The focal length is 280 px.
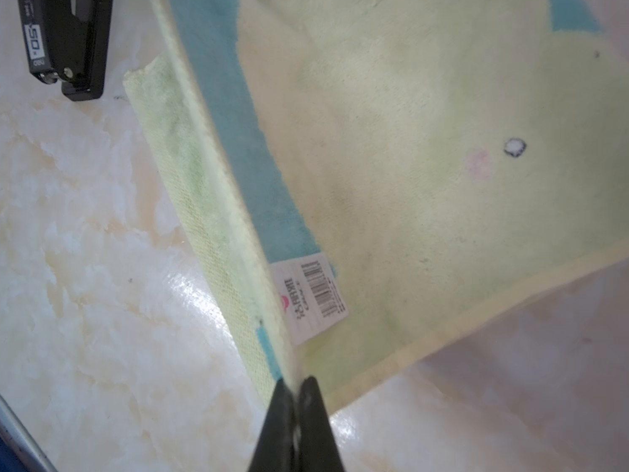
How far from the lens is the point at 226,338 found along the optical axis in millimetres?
178

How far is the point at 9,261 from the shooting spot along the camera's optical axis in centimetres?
21.4

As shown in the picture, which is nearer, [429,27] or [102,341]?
[429,27]

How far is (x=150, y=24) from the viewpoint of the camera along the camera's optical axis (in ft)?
0.665

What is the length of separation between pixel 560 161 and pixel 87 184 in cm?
30.0

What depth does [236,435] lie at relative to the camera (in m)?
0.173

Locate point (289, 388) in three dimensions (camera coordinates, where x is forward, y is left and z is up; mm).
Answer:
(86, 8, -44)

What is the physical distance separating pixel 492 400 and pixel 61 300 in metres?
0.291

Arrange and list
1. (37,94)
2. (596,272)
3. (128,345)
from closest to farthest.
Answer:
1. (596,272)
2. (128,345)
3. (37,94)

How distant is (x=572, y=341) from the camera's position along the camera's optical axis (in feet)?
0.484

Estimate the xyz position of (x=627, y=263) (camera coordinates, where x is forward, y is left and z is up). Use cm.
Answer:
(14.5, -14.8, -1.2)

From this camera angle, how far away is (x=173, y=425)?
181 millimetres

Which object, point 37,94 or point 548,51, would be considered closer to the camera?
point 548,51

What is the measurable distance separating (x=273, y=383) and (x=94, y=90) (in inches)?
9.29

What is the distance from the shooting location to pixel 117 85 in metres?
0.205

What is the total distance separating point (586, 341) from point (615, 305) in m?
0.021

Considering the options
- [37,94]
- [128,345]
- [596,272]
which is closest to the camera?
[596,272]

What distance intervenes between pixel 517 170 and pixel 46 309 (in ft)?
1.068

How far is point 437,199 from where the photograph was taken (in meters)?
0.155

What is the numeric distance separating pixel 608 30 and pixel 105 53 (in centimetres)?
31.6

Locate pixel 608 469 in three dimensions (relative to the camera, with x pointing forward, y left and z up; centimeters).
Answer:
(14.2, -13.6, -10.2)

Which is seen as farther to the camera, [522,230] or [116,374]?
[116,374]

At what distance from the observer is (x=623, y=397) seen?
143 millimetres
